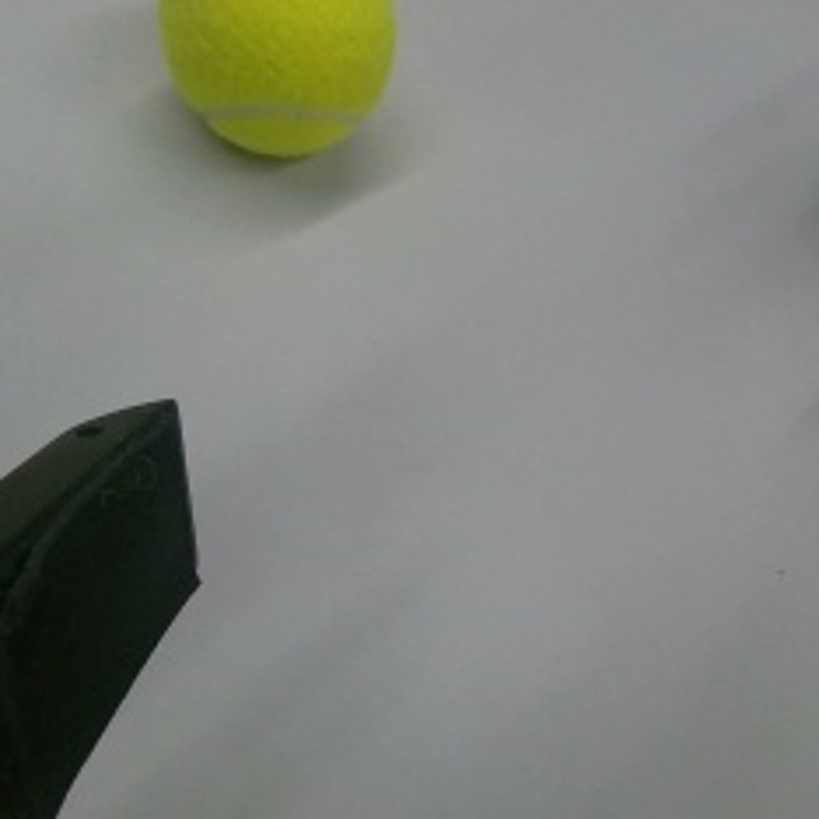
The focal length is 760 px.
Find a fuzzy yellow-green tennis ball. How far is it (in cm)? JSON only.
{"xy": [281, 61], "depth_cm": 19.5}
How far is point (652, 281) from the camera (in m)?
0.267
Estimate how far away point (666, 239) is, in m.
0.280
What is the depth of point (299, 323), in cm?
21.6
